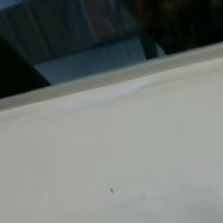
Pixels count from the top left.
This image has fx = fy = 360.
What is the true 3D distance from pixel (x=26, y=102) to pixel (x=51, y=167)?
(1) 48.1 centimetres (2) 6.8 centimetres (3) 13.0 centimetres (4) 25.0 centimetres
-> 3
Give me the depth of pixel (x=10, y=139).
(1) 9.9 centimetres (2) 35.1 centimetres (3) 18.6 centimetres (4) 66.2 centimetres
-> 4
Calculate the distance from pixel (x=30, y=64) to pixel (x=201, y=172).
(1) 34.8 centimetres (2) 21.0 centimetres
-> 1
